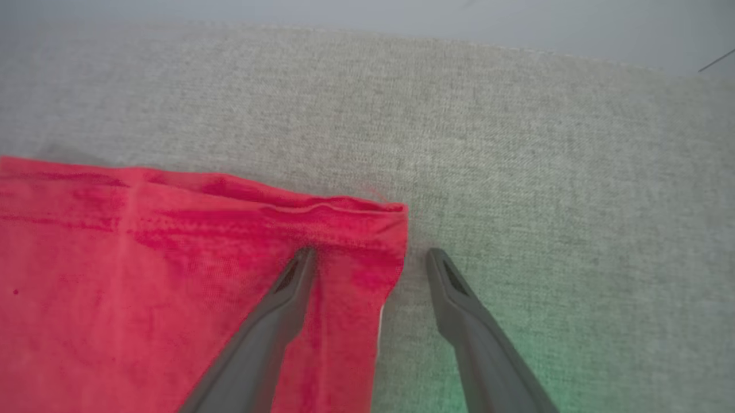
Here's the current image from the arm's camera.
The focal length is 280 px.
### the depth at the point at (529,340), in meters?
It's roughly 0.103 m from the lens.

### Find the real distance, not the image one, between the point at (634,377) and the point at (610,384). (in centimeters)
1.0 cm or so.

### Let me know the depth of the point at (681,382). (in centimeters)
Its depth is about 9.7 cm.

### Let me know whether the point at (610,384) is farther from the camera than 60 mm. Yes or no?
Yes.

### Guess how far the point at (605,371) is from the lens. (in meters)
Maybe 0.104 m.

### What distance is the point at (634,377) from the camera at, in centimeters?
That's 10.2 cm.

